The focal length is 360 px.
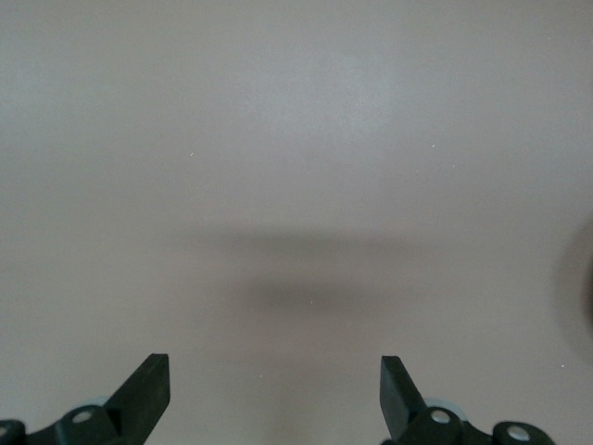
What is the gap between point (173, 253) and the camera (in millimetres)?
543

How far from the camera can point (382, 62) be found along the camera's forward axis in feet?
1.553

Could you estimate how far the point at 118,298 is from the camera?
0.564 metres

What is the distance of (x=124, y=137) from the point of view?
51.7 centimetres

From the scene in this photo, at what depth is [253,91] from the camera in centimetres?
49.2

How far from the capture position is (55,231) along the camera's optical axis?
21.69 inches

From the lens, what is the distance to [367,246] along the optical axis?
51.8 cm

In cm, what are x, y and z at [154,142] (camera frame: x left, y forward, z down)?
(20.9, 51.5, -12.1)

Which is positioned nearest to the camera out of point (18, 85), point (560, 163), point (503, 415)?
point (560, 163)

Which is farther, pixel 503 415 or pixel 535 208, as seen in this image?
pixel 503 415

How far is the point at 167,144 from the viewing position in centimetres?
51.4

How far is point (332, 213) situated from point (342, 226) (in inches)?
0.94

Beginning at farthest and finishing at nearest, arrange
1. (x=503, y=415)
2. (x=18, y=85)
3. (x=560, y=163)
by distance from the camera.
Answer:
1. (x=503, y=415)
2. (x=18, y=85)
3. (x=560, y=163)

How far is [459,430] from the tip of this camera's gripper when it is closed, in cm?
8.6

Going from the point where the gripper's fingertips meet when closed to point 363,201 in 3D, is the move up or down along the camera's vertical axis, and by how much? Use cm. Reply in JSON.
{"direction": "up", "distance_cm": 9.7}

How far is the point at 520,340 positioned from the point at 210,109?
0.562 meters

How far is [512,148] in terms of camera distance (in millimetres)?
481

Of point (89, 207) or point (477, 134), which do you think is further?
point (89, 207)

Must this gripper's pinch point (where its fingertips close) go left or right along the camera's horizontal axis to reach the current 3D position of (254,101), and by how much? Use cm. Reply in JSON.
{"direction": "left", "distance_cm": 5.2}

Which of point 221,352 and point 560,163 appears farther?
point 221,352

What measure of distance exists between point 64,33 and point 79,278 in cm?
35.7

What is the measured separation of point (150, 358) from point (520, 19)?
0.558 m

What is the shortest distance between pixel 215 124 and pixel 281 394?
427 mm

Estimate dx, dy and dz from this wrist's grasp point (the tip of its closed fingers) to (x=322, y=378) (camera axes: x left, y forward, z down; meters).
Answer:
(-0.047, 0.398, 0.176)

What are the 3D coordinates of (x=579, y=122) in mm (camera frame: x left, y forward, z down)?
(-369, 469, -137)

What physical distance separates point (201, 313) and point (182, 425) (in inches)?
8.06

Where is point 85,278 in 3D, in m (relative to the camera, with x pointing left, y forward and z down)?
(0.337, 0.561, 0.082)
